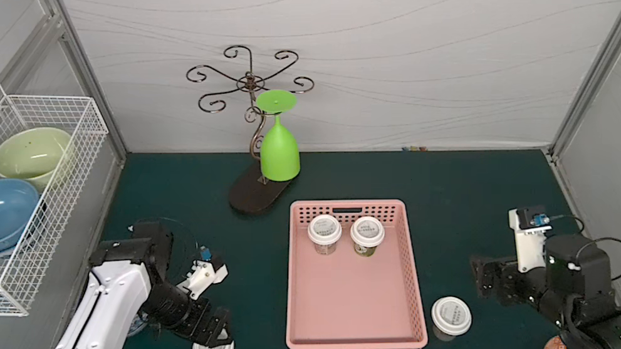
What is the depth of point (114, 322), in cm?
50.4
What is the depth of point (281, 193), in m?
1.131
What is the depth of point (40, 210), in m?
0.628
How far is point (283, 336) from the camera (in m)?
0.823
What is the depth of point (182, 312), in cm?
70.8
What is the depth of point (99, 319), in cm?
49.6
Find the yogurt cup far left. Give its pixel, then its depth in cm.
(325, 230), 99.2 cm
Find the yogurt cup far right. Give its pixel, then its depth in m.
(367, 232), 0.997 m
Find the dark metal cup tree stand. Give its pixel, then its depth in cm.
(254, 193), 112.5 cm
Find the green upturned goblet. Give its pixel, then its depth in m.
(277, 163), 0.931 m
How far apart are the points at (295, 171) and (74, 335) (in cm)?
55.4
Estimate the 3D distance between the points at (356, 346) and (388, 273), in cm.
21.5
